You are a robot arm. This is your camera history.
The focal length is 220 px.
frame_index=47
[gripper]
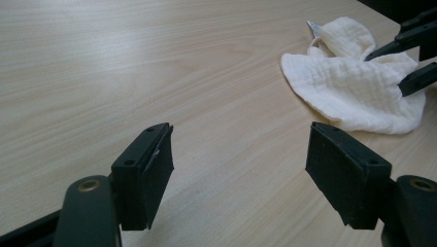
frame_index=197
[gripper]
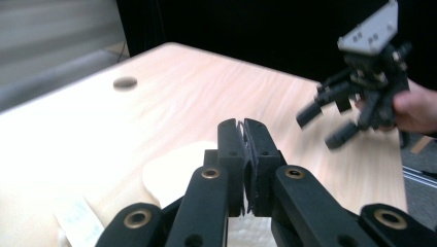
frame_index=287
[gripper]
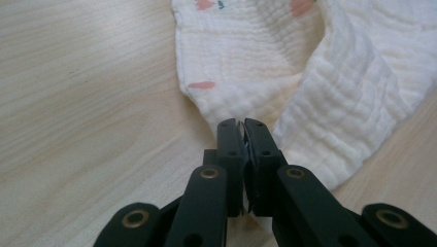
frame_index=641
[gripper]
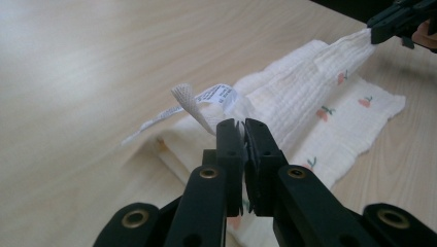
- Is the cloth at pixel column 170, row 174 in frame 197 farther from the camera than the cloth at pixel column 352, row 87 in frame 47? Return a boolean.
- True
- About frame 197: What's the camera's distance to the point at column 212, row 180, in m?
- 0.067 meters.
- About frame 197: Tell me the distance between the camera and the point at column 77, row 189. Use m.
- 0.270 meters.
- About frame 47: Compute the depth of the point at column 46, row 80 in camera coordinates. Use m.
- 0.170 meters.
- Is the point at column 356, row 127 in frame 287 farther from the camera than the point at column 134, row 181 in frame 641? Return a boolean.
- False
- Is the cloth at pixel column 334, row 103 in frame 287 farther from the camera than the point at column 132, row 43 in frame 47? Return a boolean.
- False
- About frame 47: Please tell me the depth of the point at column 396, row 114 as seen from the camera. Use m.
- 0.236 meters.
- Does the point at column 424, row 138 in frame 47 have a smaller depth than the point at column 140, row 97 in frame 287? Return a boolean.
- False
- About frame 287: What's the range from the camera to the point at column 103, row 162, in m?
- 0.109 meters.
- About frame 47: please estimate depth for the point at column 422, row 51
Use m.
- 0.270 meters.
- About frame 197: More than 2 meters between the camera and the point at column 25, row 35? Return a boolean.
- False
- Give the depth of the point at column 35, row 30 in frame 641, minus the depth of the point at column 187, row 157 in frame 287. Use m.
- 0.147 meters.
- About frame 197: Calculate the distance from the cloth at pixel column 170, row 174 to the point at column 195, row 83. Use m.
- 0.241 meters.
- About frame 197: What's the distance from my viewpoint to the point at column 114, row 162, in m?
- 0.306 meters.
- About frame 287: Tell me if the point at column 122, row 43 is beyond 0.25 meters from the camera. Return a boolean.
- False
